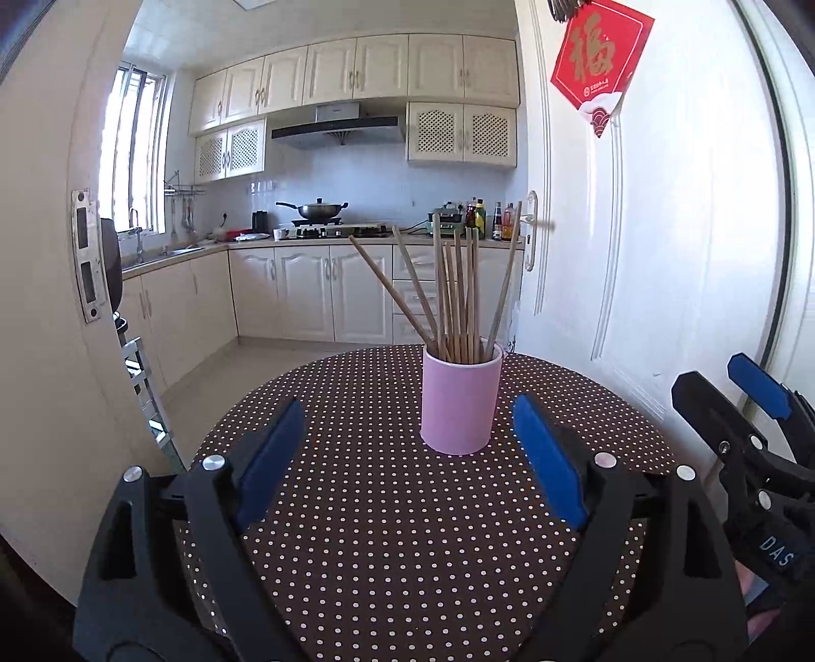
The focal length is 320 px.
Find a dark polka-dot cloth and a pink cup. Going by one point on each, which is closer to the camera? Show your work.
Dark polka-dot cloth: at (391, 548), depth ≈ 19.9 cm
Pink cup: at (459, 396), depth ≈ 27.9 cm
Comparison: 19.9 < 27.9
Answer: dark polka-dot cloth
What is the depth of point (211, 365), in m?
1.76
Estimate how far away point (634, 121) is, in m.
0.38
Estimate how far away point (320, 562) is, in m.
0.18
